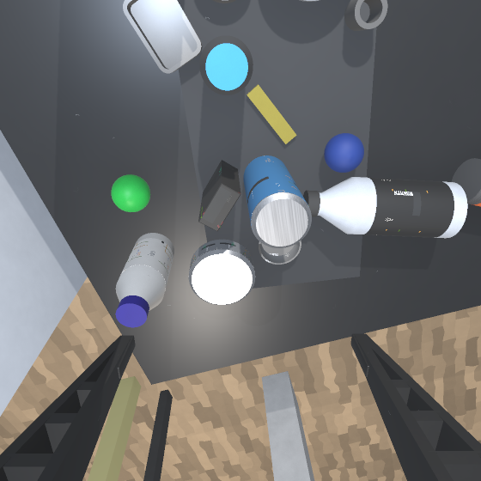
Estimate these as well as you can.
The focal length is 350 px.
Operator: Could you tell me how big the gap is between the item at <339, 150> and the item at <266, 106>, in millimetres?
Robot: 34 mm.
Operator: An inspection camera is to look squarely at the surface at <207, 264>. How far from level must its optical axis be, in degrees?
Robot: 90°.
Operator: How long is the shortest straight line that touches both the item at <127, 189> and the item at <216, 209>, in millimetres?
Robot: 59 mm.
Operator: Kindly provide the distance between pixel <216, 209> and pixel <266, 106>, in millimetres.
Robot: 130 mm.
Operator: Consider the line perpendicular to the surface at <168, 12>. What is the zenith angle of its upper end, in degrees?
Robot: 0°.
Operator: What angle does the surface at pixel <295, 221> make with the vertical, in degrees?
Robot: 90°.
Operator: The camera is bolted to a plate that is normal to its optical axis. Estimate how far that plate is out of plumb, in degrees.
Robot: 62°.
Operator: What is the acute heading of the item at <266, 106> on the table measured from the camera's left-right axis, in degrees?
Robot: 49°.
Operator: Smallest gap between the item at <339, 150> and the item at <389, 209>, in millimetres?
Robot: 7 mm.
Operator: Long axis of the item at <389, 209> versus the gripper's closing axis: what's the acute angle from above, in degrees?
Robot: 4°.
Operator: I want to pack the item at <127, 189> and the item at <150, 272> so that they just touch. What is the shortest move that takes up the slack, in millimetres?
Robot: 40 mm.
